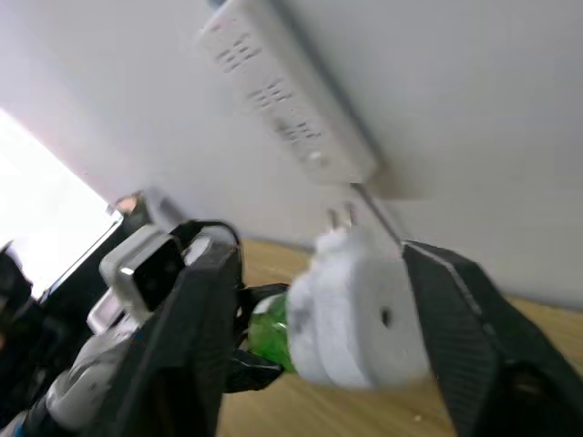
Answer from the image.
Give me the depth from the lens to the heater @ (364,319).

Approximately 11.8 centimeters

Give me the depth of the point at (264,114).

Approximately 34.0 centimeters

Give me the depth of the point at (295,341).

Approximately 14.0 centimeters

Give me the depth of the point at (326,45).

Approximately 27.9 centimeters

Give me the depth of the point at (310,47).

Approximately 29.0 centimeters

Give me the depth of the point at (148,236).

Approximately 23.6 centimeters

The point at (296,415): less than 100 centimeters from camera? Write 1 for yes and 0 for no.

1

